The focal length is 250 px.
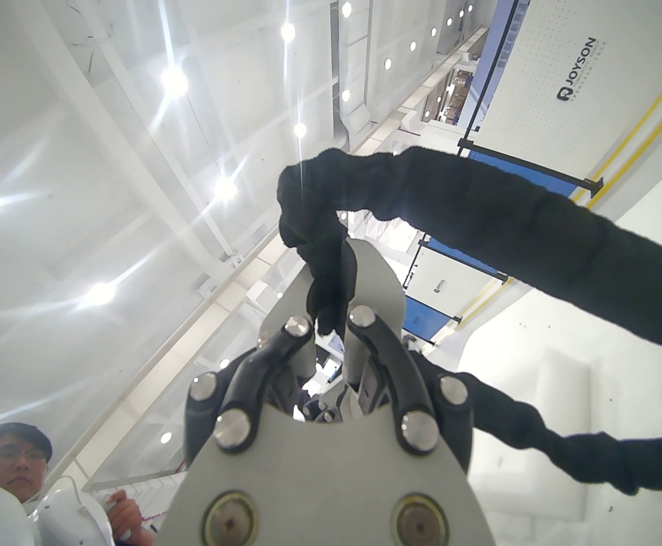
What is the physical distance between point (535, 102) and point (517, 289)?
67.31 inches

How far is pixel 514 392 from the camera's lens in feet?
1.05

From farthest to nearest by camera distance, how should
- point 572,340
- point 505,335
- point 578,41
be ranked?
point 578,41 → point 505,335 → point 572,340

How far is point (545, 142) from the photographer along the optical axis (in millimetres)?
1836

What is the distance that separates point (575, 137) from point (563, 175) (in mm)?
313

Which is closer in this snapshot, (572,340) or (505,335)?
(572,340)

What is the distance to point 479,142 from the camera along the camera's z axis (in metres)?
2.11

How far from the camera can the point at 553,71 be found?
1521 millimetres

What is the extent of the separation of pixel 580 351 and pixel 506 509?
199mm

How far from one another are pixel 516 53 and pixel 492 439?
237.6 cm

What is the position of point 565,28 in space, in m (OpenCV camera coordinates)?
(1.472, -1.479, 1.338)

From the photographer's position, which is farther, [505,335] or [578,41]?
[578,41]

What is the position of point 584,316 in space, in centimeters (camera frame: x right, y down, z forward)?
(33.0, 6.8, 30.1)

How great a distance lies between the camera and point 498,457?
305 millimetres

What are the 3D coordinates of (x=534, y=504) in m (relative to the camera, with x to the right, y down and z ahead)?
(0.179, 0.211, 0.192)

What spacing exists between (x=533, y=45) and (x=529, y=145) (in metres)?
0.70

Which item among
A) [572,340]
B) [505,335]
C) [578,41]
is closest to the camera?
[572,340]

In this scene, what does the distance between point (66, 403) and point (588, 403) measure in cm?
618.5

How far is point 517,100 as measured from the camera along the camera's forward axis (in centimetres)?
175.5

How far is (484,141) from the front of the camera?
2.07 m

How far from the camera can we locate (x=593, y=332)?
0.27m

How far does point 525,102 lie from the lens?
5.694 feet
